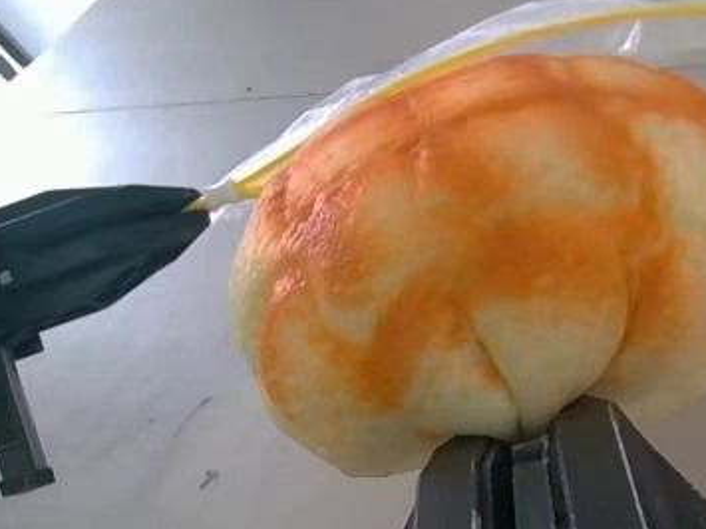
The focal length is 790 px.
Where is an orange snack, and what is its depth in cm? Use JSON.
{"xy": [518, 235], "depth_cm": 7.9}
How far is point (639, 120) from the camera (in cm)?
8.5
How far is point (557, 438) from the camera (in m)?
0.08
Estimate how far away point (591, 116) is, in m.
0.08
